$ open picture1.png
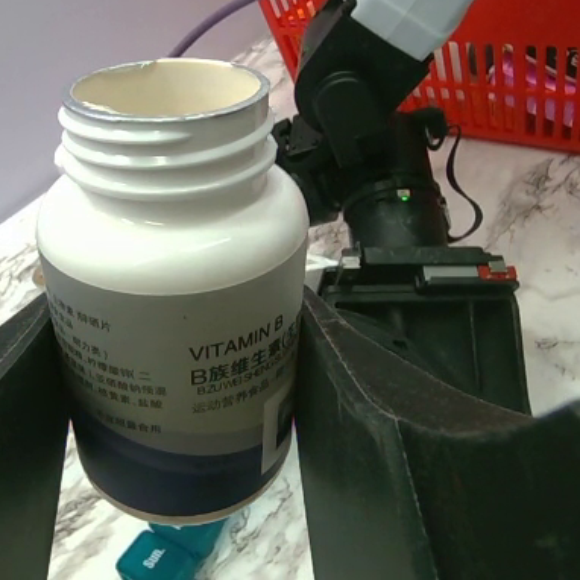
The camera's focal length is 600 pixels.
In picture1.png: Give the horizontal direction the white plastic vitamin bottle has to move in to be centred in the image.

right

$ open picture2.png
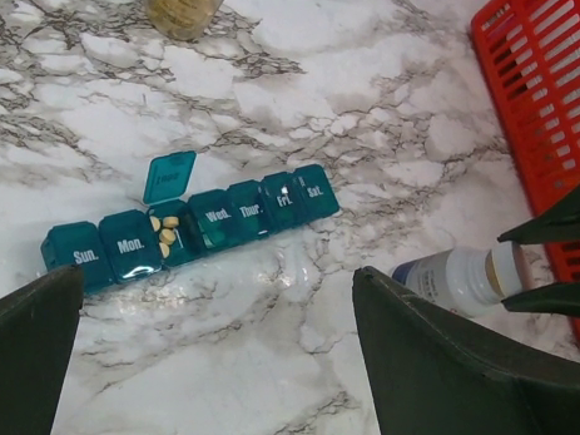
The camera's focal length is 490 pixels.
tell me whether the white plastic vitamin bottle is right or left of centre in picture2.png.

right

